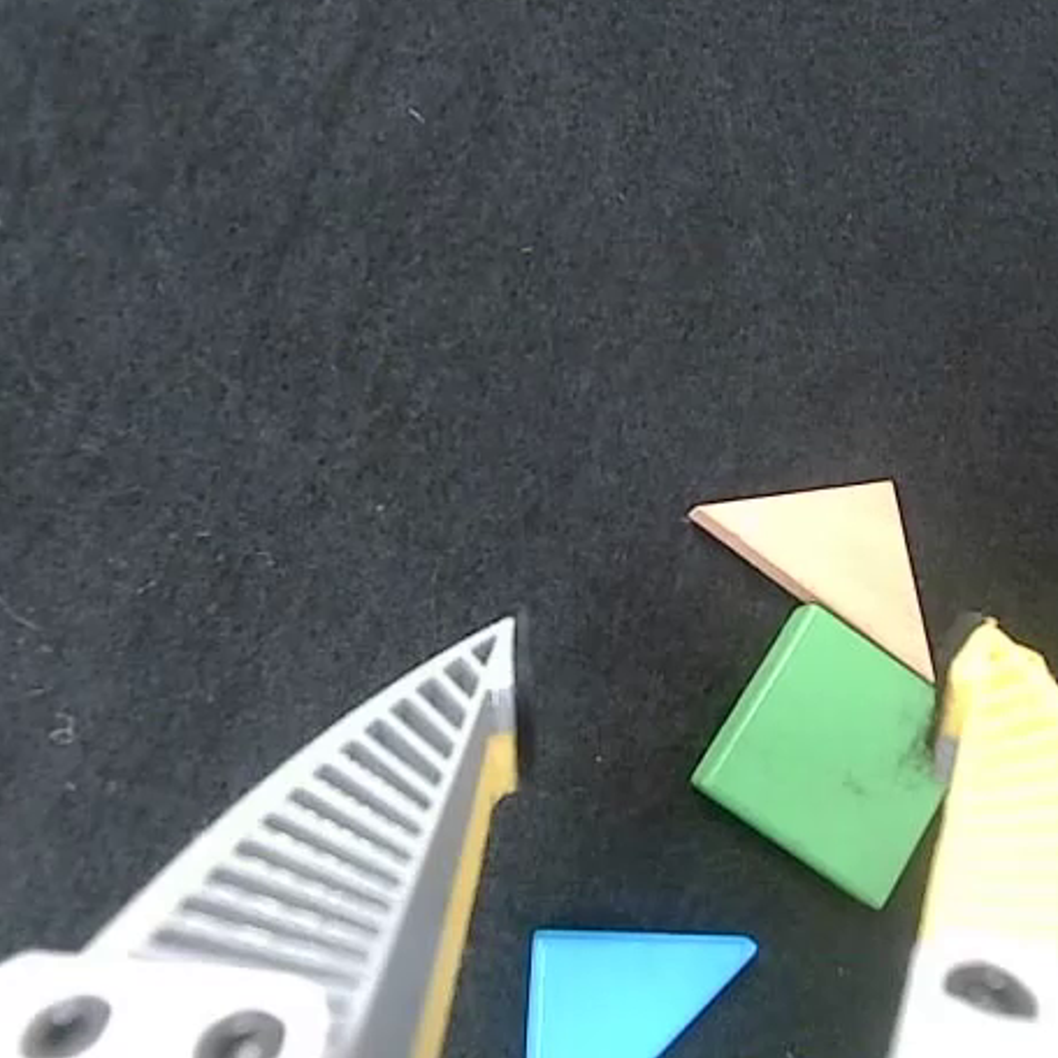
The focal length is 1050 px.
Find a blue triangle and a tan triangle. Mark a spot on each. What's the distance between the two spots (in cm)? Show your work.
Blue triangle: at (622, 977), depth ≈ 16.0 cm
Tan triangle: at (831, 555), depth ≈ 17.8 cm
Gap across the image ≈ 7.2 cm
Depth gap = 17.8 − 16.0 = 1.8 cm
Distance = √(gap across the image² + depth gap²) = √(7.2² + 1.8²) = 7.4 cm
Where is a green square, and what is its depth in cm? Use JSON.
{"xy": [824, 750], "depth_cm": 16.5}
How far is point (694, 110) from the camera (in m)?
0.190
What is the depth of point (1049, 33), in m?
0.204
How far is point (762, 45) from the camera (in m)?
0.195
